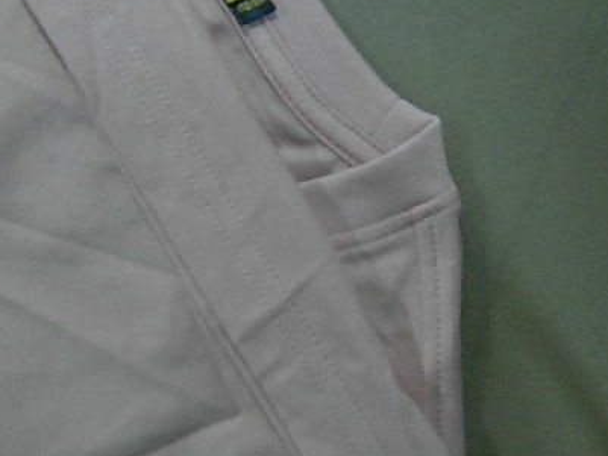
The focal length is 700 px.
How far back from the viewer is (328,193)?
0.190 m

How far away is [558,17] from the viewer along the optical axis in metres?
0.191

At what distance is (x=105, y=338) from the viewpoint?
19.1 centimetres

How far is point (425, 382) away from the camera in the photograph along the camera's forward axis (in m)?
0.186

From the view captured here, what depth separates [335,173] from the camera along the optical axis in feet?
0.629

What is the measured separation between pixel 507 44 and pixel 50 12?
12.7 cm

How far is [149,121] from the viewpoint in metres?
0.193

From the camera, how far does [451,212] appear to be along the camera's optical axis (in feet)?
0.614

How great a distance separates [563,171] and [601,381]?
5.6cm

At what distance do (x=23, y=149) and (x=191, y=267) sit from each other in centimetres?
5.8

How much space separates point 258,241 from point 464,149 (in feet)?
0.202

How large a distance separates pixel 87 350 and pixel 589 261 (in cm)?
13.7

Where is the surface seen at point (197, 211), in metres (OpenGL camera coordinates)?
(-0.029, 0.005, -0.191)

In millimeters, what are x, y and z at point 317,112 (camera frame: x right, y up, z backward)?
(4, 32, -192)

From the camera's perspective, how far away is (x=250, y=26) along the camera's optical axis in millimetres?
195

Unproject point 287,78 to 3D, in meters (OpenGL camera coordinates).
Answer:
(-0.005, 0.042, -0.193)

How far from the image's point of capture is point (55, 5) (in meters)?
0.196

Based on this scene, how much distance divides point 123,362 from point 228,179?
5.7 centimetres
